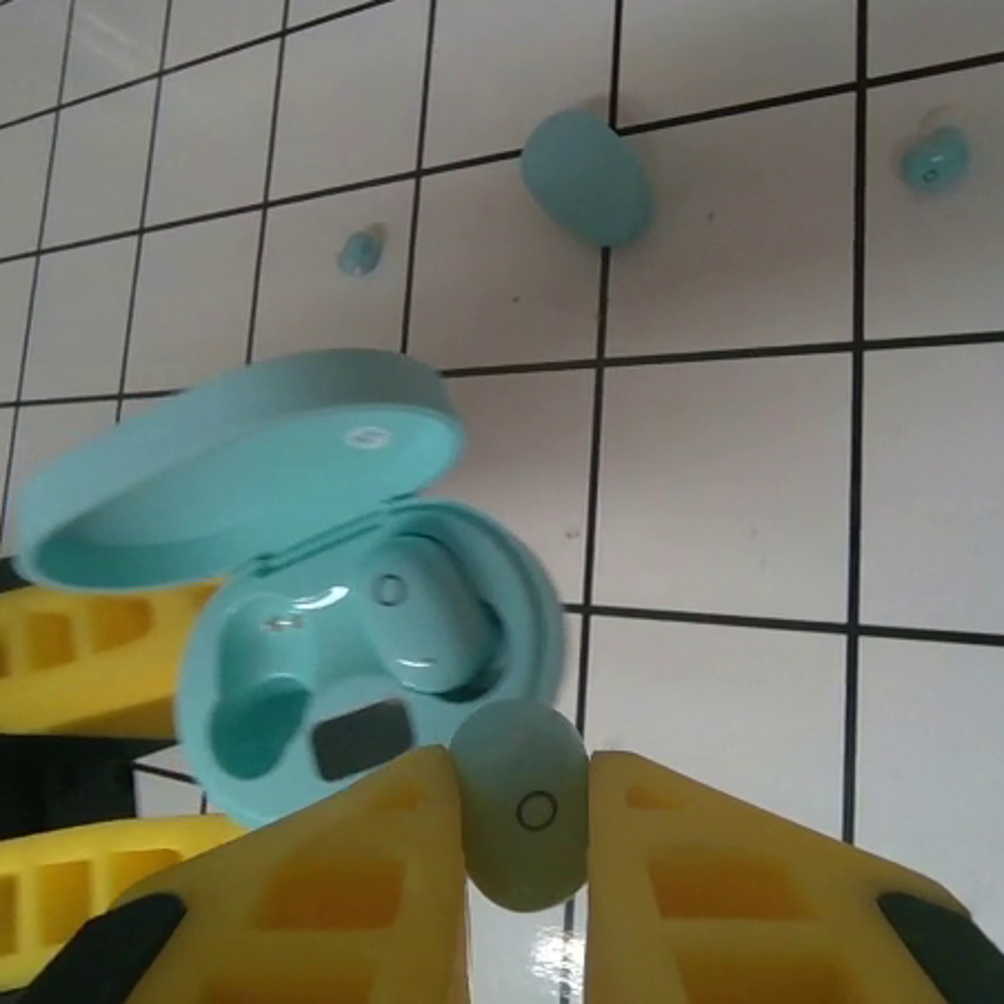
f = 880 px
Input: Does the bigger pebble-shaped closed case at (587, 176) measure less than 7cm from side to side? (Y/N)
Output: Y
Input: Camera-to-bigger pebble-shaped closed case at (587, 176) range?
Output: about 34.8cm
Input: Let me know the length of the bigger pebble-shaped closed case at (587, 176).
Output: about 6.2cm
